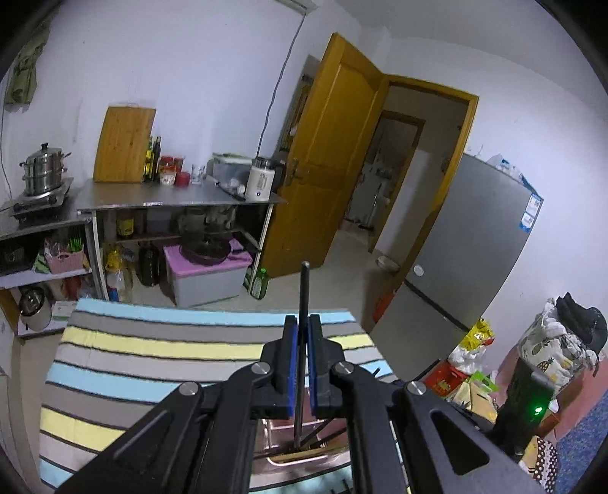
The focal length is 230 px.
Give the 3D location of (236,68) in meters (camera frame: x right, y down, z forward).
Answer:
(-0.408, -1.238, 1.077)

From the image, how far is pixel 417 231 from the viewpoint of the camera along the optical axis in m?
2.683

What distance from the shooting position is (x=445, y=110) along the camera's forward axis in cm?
201.8

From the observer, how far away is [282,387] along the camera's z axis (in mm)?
74

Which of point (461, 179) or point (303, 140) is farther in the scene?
point (303, 140)

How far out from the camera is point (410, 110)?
7.758ft

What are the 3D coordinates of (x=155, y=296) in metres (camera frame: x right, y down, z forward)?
(-0.956, 0.229, 1.317)

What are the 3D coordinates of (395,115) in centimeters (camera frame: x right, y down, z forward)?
(130.1, -200.6, 257.9)

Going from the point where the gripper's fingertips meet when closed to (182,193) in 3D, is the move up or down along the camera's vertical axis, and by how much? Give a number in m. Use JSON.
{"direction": "up", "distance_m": 0.382}

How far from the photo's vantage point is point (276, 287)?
1.856 m

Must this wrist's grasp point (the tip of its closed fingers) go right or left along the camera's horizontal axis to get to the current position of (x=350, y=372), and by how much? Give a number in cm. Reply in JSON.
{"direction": "right", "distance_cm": 1.8}

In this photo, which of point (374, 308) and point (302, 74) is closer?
point (302, 74)

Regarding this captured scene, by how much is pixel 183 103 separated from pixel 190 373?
141.4 centimetres

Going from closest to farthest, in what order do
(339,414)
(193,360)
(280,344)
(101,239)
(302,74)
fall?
(339,414) < (280,344) < (193,360) < (101,239) < (302,74)

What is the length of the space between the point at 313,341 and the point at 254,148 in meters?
1.716

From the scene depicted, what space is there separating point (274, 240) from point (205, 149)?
32.08 inches

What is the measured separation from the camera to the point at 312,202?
1.760m

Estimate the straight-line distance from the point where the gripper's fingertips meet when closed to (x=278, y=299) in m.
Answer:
1.639

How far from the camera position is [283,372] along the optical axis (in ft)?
0.257

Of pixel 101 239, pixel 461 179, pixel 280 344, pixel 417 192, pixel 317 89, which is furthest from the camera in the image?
pixel 417 192

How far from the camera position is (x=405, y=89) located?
232.4 centimetres

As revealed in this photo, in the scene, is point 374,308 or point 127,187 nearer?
point 127,187

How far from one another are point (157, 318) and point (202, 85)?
135.6cm

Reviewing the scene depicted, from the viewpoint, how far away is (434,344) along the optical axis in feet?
3.568

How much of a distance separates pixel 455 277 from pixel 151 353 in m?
1.241

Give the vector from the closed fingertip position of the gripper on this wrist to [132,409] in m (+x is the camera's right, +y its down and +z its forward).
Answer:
(-0.267, 0.202, 0.113)

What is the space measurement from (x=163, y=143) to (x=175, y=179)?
0.819 ft
